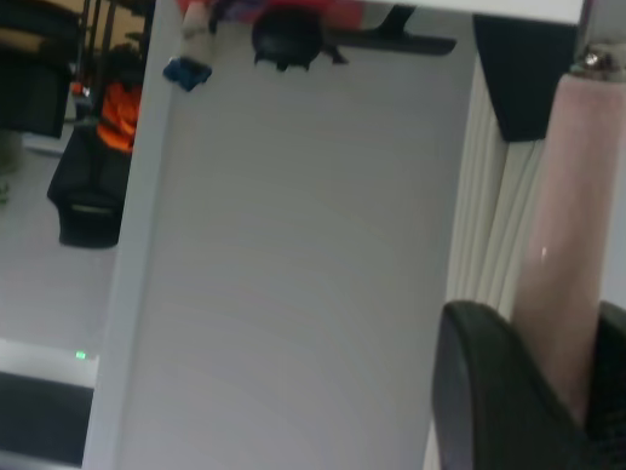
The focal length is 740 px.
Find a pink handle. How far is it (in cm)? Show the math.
Position in the image: (566, 252)
Opposite edges: (546, 380), (588, 79)
Size in the image = √((588 - 546)² + (380 - 79)²) = 304 px
True size ≈ 4.5 cm
Depth = focal length · true size / size in the image = 740 · 4.5 / 304 = 11.0 cm
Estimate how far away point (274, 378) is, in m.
1.58
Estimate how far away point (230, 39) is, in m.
1.62
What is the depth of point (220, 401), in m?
1.60
